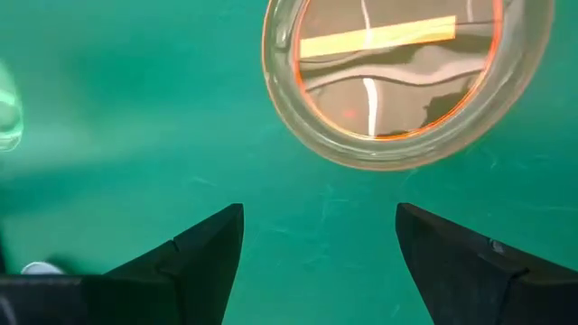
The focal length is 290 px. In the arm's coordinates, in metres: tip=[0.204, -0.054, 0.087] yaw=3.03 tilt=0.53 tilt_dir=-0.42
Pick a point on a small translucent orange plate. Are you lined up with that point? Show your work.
Small translucent orange plate: at (407, 81)
Spot straight below the gripper: (376, 168)
Error right in the picture ≈ 0.014 m
Error up in the picture ≈ 0.054 m
Picture right, in the arm's axes = (cos(yaw), sin(yaw)) = (cos(3.03), sin(3.03)) = (-0.994, 0.111)
Picture up, in the arm's axes = (-sin(yaw), cos(yaw)) = (-0.111, -0.994)
Move = error right × picture right + error up × picture up = 0.014 × (-0.994, 0.111) + 0.054 × (-0.111, -0.994) = (-0.020, -0.052) m
Goal = tip + move = (0.204, -0.054) + (-0.020, -0.052) = (0.184, -0.106) m
Distance to move = √((-0.020)² + (-0.052)²) = 0.056 m
Lined up (within 0.02 m)? 0.056 ≥ 0.02, so no
